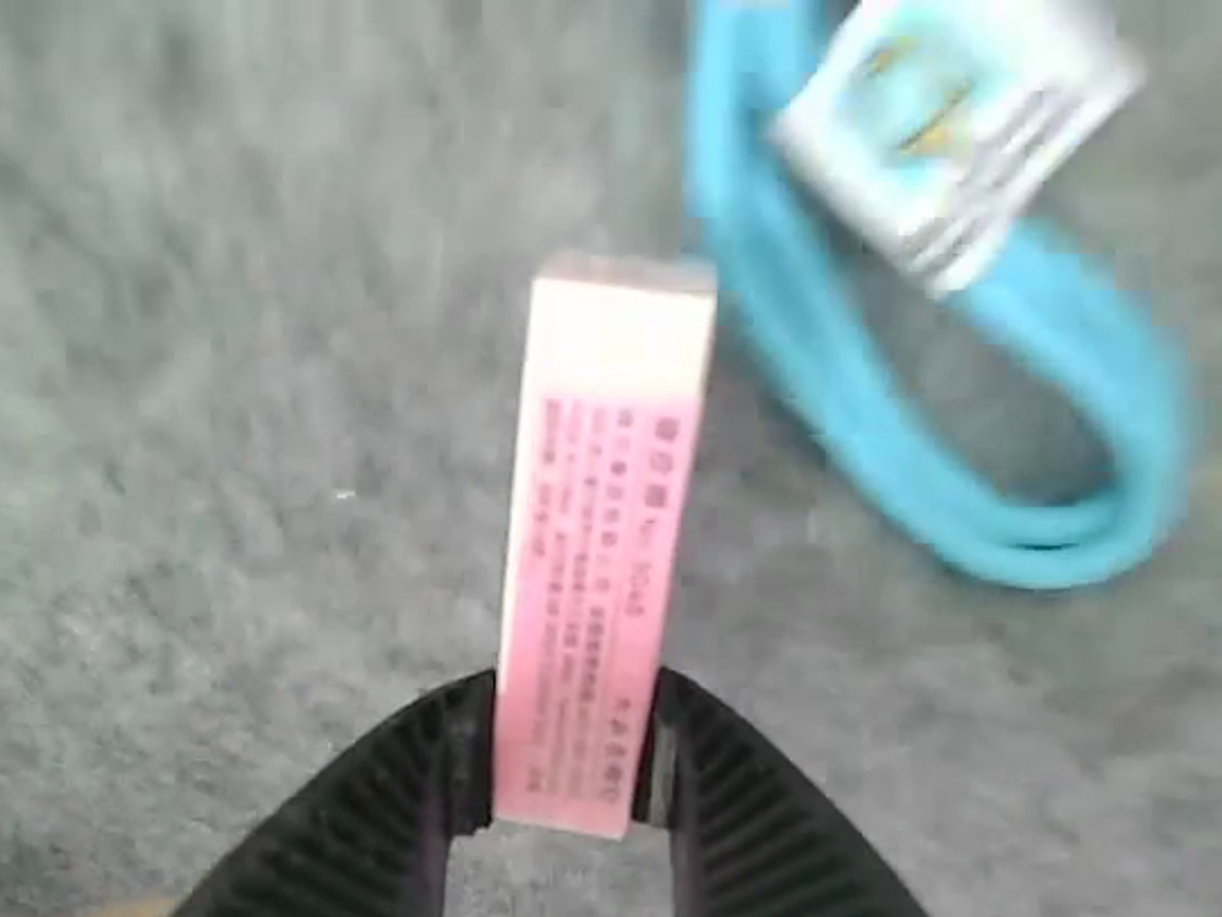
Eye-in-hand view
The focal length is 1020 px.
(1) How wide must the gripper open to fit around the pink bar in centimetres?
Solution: 1.8 centimeters
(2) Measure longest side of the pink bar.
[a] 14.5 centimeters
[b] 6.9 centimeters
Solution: b
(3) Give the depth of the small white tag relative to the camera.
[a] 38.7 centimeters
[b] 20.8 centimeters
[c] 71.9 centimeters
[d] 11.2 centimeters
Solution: d
